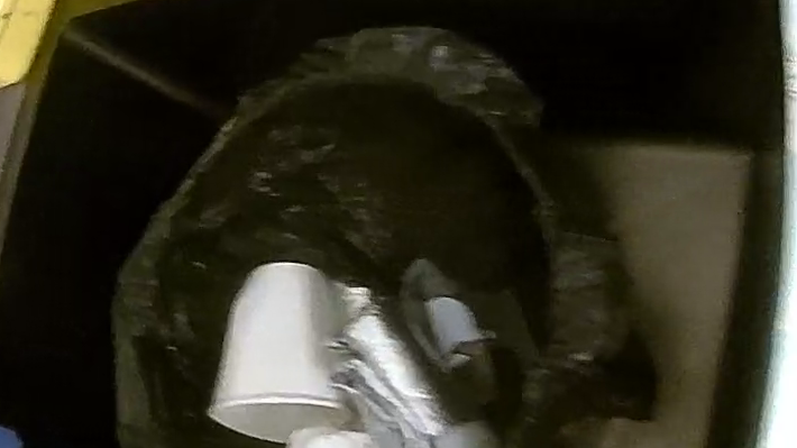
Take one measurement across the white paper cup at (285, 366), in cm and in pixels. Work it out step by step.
Real span ≈ 10.3 cm
Edge pixels: (271, 441), (306, 265)
Apparent span = √((306 - 271)² + (441 - 265)²) = 179 px
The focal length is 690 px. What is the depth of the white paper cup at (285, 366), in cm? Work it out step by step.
Depth = focal length × real span / apparent span = 690 × 10.3 / 179 = 39.7 cm
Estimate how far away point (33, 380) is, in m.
0.414
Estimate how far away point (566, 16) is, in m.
0.268
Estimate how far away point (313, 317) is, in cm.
38.4
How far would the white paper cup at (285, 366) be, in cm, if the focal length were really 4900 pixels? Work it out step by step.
Depth = focal length × real span / apparent span = 4900 × 10.3 / 179 = 282.0 cm
